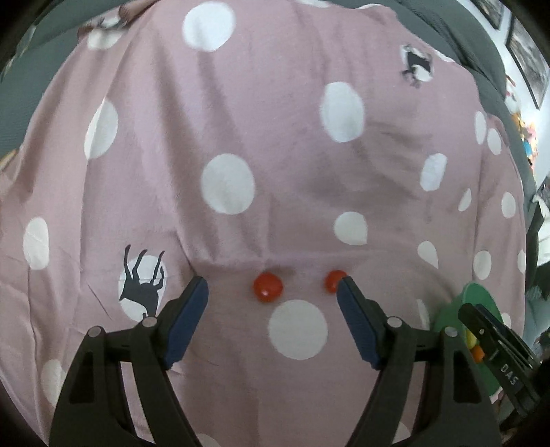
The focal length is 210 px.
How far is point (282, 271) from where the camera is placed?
0.237m

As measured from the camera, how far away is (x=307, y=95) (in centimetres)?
20.1

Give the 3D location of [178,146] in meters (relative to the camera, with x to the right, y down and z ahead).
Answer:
(-0.100, -0.081, 0.190)

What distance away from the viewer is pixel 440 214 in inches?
13.64

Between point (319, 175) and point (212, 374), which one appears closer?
point (212, 374)

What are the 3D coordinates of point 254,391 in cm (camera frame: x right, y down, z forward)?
(-2.0, 15.7, 15.2)

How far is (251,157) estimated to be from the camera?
24.3cm

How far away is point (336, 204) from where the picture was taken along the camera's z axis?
298 millimetres

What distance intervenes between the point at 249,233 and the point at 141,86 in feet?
0.692

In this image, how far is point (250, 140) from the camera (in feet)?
0.758

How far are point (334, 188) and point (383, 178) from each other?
0.253 feet

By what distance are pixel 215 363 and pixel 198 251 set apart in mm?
112

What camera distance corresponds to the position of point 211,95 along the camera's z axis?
0.630ft

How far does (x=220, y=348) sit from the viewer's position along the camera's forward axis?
175 millimetres

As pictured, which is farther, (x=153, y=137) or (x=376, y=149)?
(x=376, y=149)

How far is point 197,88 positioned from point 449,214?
1.697ft

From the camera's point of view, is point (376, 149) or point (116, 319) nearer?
point (116, 319)
